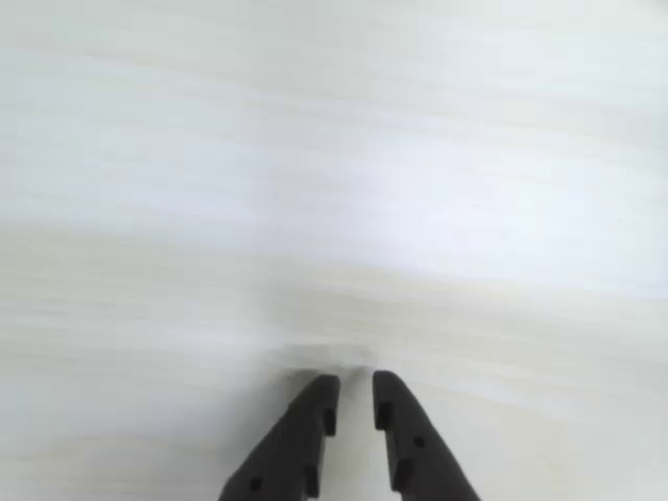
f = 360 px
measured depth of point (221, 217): 12.2 centimeters
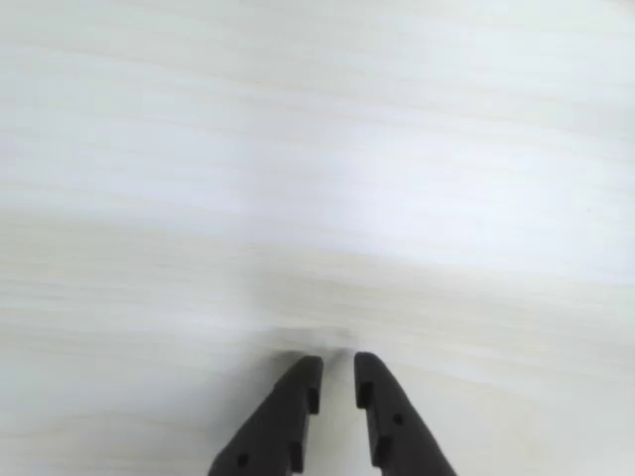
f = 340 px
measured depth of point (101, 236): 12.2 centimeters
